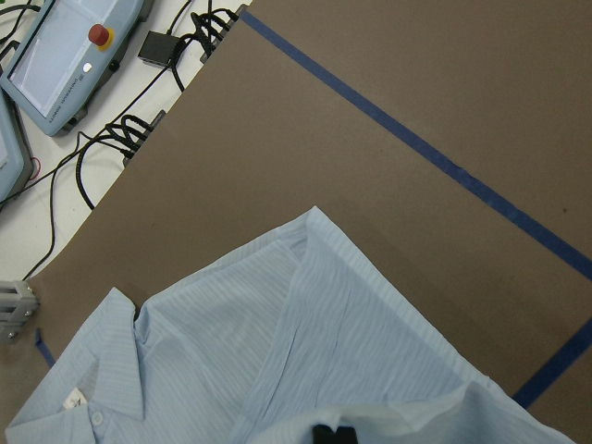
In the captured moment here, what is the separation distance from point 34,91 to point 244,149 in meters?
0.508

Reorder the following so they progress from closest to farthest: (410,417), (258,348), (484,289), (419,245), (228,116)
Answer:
(410,417), (484,289), (419,245), (258,348), (228,116)

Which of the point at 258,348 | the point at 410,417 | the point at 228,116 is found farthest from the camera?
the point at 228,116

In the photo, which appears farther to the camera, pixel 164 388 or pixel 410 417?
pixel 164 388

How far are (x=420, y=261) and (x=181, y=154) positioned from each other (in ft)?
0.848

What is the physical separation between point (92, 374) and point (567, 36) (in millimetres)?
499

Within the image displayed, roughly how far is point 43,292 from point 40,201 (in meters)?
0.270

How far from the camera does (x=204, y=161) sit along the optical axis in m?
0.419

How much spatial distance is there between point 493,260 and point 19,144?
0.727 metres

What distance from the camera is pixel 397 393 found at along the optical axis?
0.293 meters

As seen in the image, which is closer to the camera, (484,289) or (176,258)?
(484,289)

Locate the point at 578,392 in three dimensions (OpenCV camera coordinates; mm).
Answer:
(169, 103, 255)

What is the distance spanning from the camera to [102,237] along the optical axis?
45.8cm

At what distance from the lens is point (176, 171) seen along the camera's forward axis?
43.2 centimetres

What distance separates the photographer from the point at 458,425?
0.736 feet

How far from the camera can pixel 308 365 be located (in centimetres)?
33.0

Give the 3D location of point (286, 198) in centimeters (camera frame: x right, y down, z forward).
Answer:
(-0.9, -1.9, 37.1)

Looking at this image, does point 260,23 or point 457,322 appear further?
point 260,23

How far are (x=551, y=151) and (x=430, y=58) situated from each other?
0.117m

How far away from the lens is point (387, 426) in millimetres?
200

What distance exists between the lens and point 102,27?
0.626m

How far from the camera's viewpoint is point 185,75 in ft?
1.955

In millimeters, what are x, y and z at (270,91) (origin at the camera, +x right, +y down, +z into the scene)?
(-25, -122, 402)
